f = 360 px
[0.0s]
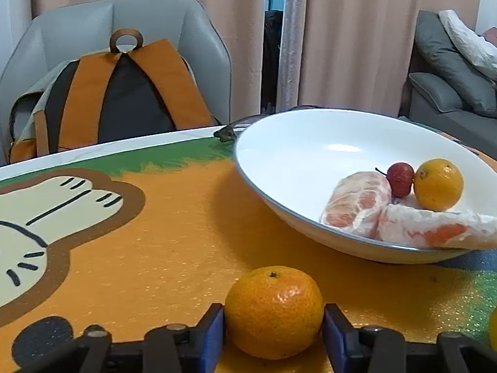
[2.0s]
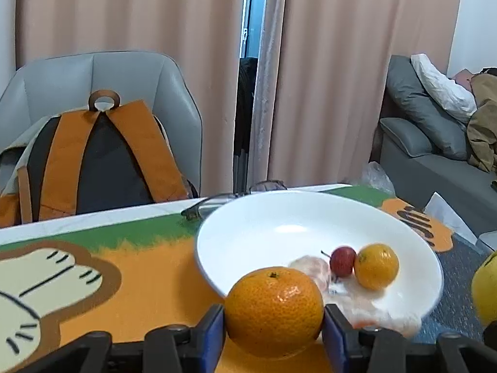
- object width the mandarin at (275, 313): 39 mm
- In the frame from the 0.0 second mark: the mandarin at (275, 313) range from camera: 135 mm
